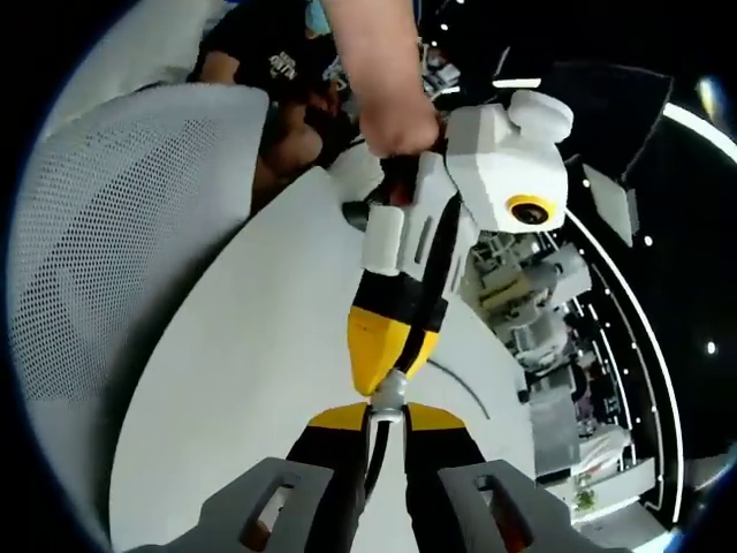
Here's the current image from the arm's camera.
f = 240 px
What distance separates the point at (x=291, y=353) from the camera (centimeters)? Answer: 24.1 cm or so.
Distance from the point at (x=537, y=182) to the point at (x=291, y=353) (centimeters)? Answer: The distance is about 25.7 cm.
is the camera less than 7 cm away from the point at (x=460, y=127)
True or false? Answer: False
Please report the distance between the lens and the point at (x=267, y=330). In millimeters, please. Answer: Around 232 mm.
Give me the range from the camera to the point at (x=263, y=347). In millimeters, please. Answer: The camera is 219 mm from the point at (x=263, y=347).
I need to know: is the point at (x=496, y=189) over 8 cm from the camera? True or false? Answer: True
